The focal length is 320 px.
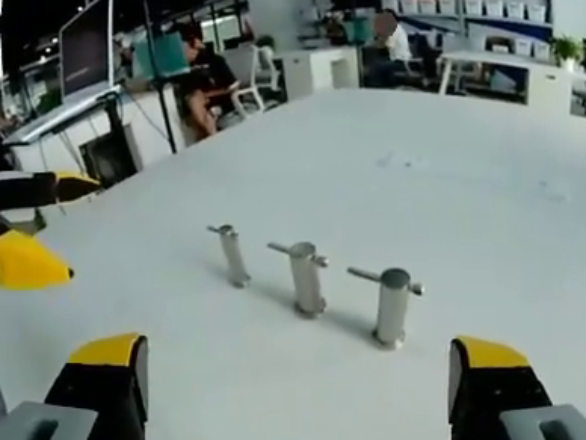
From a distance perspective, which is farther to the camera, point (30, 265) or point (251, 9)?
point (251, 9)

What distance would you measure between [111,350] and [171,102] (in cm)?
229.5

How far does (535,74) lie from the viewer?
1.880 meters

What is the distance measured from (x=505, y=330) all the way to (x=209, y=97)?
7.786 feet

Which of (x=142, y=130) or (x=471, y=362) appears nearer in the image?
(x=471, y=362)

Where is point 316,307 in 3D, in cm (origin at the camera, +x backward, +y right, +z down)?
(-25.1, 1.9, 7.1)

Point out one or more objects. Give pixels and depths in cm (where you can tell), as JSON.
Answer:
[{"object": "cotter pin", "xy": [366, 274]}, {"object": "table", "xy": [535, 195], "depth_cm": 34.8}]

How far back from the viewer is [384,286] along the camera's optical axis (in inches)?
7.41

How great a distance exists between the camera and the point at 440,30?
4.090m

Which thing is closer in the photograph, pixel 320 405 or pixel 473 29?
pixel 320 405

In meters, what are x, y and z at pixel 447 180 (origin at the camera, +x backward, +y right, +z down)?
(-0.415, 0.220, -0.053)

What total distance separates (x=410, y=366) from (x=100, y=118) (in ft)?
6.769

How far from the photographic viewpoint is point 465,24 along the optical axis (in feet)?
12.397

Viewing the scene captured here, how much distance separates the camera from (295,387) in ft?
0.655

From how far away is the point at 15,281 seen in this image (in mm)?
120

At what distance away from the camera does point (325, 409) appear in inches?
7.21

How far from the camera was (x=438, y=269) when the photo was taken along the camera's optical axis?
0.908 ft
